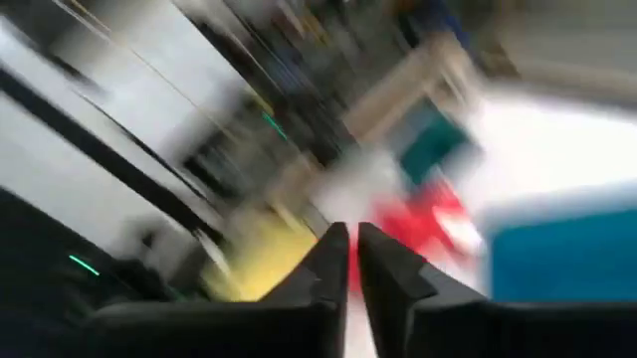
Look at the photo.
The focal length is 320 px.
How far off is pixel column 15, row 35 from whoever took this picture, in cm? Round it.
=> 271 centimeters.
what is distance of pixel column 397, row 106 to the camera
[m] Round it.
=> 0.88 meters.
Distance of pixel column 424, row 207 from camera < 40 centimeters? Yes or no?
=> No.
